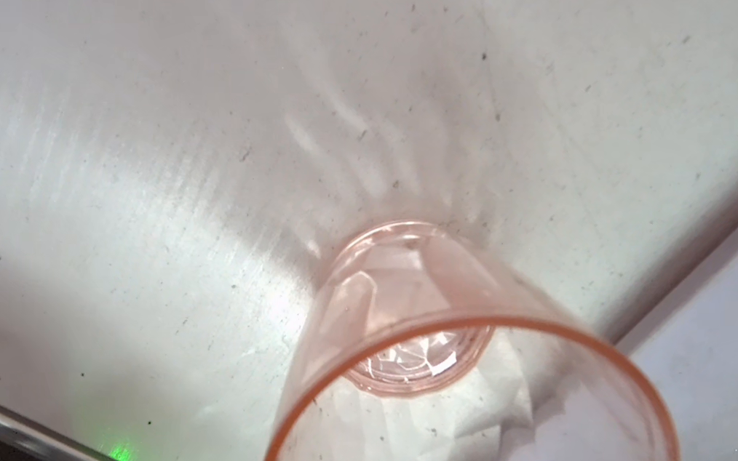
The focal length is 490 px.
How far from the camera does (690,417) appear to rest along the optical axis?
0.18 metres

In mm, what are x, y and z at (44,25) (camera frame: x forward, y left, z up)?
(125, 84, 49)

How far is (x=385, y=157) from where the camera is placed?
0.14 metres

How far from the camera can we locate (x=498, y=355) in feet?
0.52

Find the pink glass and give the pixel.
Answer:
(458, 435)

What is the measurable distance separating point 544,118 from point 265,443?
134 millimetres

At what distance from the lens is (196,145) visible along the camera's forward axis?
0.14 meters

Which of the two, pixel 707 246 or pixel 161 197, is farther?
pixel 707 246

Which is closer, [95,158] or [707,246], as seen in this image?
[95,158]

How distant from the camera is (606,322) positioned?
0.16 m

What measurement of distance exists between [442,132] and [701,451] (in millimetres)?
147

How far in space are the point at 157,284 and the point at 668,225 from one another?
156 millimetres

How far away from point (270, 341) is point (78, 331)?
0.06m

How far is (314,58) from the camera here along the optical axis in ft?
0.44

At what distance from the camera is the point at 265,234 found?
0.14 m

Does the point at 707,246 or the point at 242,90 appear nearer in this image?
the point at 242,90

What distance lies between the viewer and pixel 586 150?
0.15 metres

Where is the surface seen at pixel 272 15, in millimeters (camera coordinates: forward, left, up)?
(130, 25, 51)
